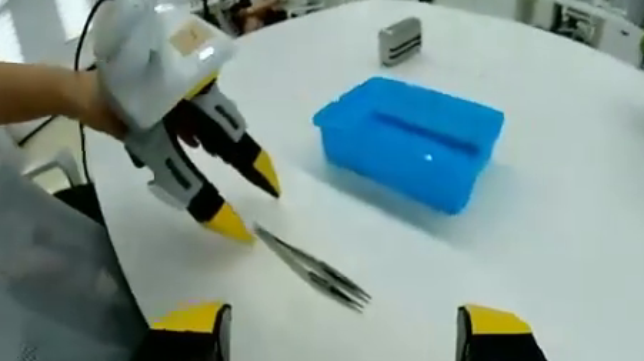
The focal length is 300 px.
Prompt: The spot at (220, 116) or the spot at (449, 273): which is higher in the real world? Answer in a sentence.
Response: Of the spot at (220, 116) and the spot at (449, 273), the spot at (220, 116) is higher.

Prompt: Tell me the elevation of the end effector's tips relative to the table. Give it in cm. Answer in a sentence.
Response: To bring its tips level with the table, the hand must descend 7.7 centimeters.

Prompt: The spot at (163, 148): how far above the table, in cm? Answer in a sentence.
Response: Measured up from the table, the spot at (163, 148) is at 10.6 centimeters.

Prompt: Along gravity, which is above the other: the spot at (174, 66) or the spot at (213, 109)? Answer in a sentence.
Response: Of the spot at (174, 66) and the spot at (213, 109), the spot at (174, 66) is higher.

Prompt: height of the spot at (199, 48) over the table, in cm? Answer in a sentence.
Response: Measured up from the table, the spot at (199, 48) is at 16.6 centimeters.

